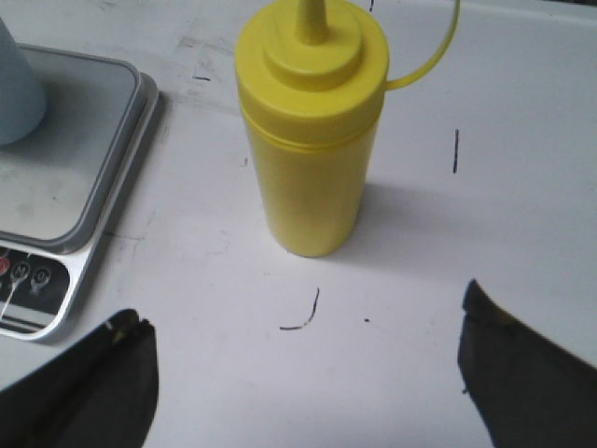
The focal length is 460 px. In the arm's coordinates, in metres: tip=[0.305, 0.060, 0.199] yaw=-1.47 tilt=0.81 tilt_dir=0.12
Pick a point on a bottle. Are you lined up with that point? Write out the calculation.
Bottle: at (312, 58)
Going straight down, the gripper lands at: (313, 398)
Gap right in the picture ≈ 0.004 m
Gap up in the picture ≈ 0.099 m
Picture right, in the arm's axes = (cos(yaw), sin(yaw)) = (cos(-1.47), sin(-1.47)) = (0.101, -0.995)
Picture up, in the arm's axes = (-sin(yaw), cos(yaw)) = (0.995, 0.101)
Move = gap right * picture right + gap up * picture up = 0.004 * (0.101, -0.995) + 0.099 * (0.995, 0.101) = (0.099, 0.006) m
New position = tip + move = (0.305, 0.060) + (0.099, 0.006) = (0.404, 0.066) m
Distance to move = sqrt(0.099^2 + 0.006^2) = 0.099 m
Lined up (within 0.02 m)? 0.099 >= 0.02, so no
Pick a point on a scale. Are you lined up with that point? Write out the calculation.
Scale: at (62, 175)
Going straight down, the gripper lands at: (313, 398)
Gap right in the picture ≈ -0.161 m
Gap up in the picture ≈ 0.138 m
Picture right, in the arm's axes = (cos(yaw), sin(yaw)) = (cos(-1.47), sin(-1.47)) = (0.101, -0.995)
Picture up, in the arm's axes = (-sin(yaw), cos(yaw)) = (0.995, 0.101)
Move = gap right * picture right + gap up * picture up = -0.161 * (0.101, -0.995) + 0.138 * (0.995, 0.101) = (0.121, 0.174) m
New position = tip + move = (0.305, 0.060) + (0.121, 0.174) = (0.426, 0.234) m
Distance to move = sqrt(0.121^2 + 0.174^2) = 0.212 m
Lined up (within 0.02 m)? 0.212 >= 0.02, so no
